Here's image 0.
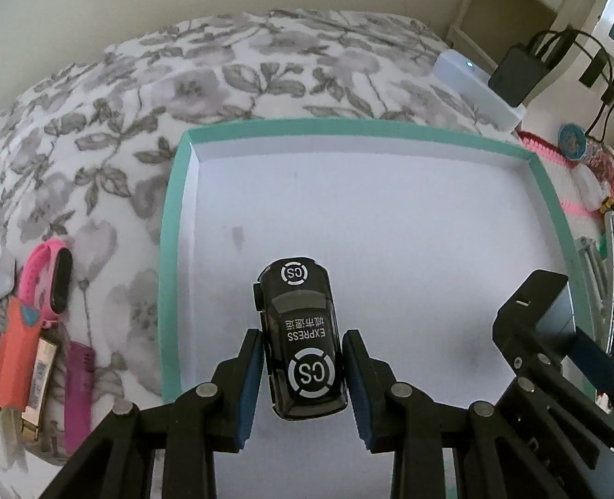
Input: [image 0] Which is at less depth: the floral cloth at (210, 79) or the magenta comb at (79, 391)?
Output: the magenta comb
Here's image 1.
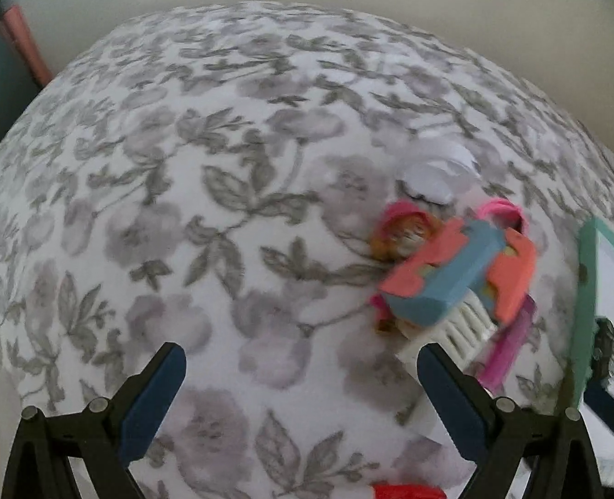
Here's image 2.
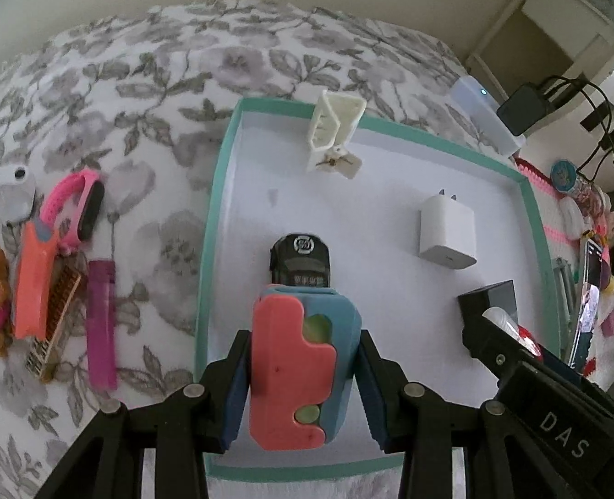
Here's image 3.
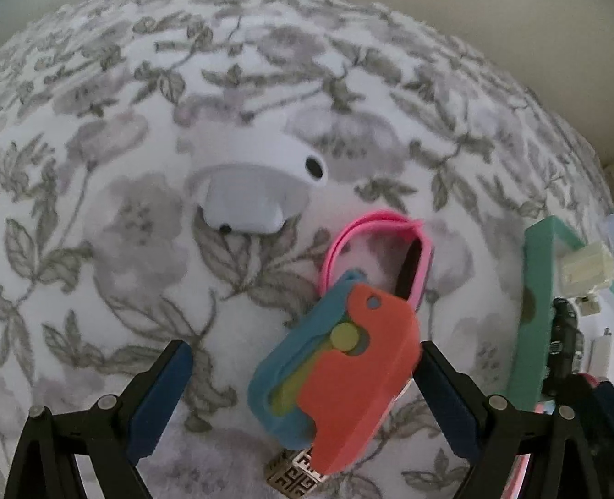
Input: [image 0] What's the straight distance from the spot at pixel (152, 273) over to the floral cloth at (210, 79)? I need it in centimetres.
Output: approximately 18.0 centimeters
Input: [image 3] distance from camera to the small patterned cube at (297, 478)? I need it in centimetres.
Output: approximately 9.1 centimeters
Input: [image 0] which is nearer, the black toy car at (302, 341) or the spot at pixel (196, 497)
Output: the spot at pixel (196, 497)
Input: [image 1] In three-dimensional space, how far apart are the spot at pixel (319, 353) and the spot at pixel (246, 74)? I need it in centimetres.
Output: approximately 29.3 centimeters
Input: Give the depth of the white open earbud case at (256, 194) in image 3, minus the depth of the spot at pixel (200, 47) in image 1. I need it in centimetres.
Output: -18.0 centimeters
